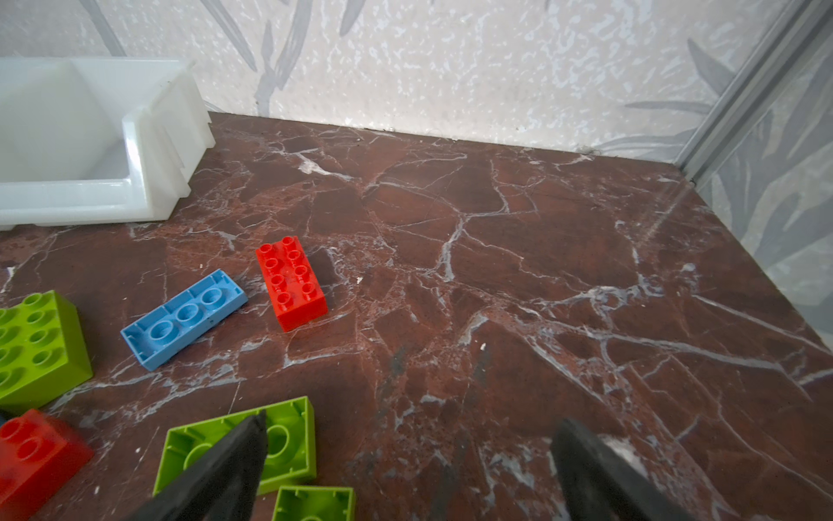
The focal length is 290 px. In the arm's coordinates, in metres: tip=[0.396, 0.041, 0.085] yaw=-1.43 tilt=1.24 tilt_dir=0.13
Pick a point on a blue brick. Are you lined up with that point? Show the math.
Blue brick: pixel (172, 326)
Spot straight below the gripper: (396, 481)
Offset right in the image ≈ -0.140 m
Offset up in the image ≈ 0.072 m
Image right, in the arm's axes = (cos(yaw), sin(yaw)) = (cos(-1.43), sin(-1.43)) = (0.140, -0.990)
Image up, in the arm's axes = (-sin(yaw), cos(yaw)) = (0.990, 0.140)
Move = offset right × image right + offset up × image up = -0.140 × (0.140, -0.990) + 0.072 × (0.990, 0.140) = (0.052, 0.149) m
New position = tip + move = (0.396, 0.041) + (0.052, 0.149) = (0.448, 0.190) m
Distance to move = √(0.052² + 0.149²) = 0.158 m
Lined up (within 0.02 m)? 0.158 ≥ 0.02, so no
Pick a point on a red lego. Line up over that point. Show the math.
Red lego: pixel (296, 294)
Spot straight below the gripper: (396, 481)
Offset right in the image ≈ -0.068 m
Offset up in the image ≈ 0.095 m
Image right, in the arm's axes = (cos(yaw), sin(yaw)) = (cos(-1.43), sin(-1.43)) = (0.140, -0.990)
Image up, in the arm's axes = (-sin(yaw), cos(yaw)) = (0.990, 0.140)
Move = offset right × image right + offset up × image up = -0.068 × (0.140, -0.990) + 0.095 × (0.990, 0.140) = (0.085, 0.081) m
New position = tip + move = (0.396, 0.041) + (0.085, 0.081) = (0.481, 0.122) m
Distance to move = √(0.085² + 0.081²) = 0.117 m
Already lined up (within 0.02 m)? 0.117 ≥ 0.02, so no
